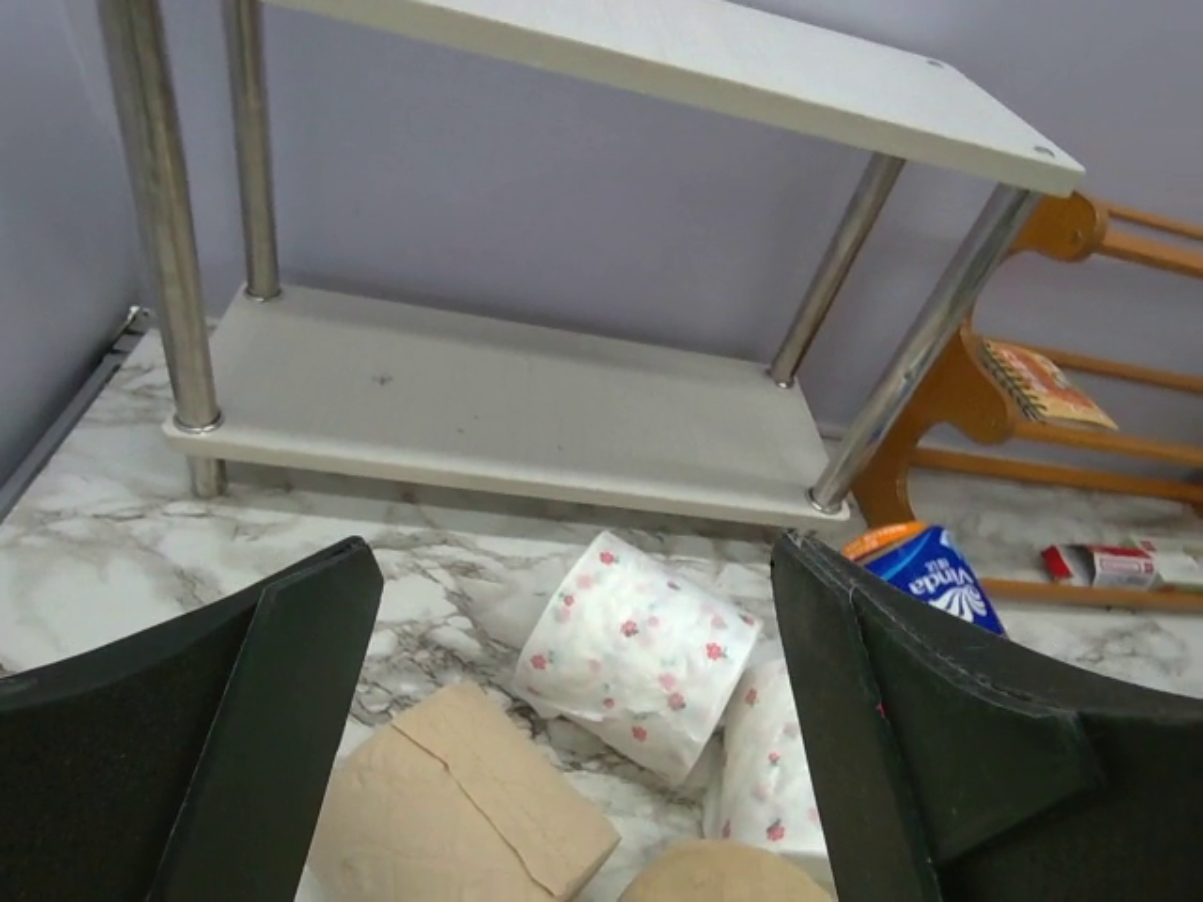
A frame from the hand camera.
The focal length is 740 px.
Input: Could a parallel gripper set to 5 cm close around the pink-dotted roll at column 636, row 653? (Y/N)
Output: N.
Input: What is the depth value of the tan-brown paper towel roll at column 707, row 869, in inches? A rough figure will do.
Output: Approx. 13 in.
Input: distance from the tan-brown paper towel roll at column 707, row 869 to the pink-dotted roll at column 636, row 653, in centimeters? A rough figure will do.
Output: Approx. 12 cm.
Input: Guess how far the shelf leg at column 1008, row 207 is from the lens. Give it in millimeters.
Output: Approx. 410 mm.
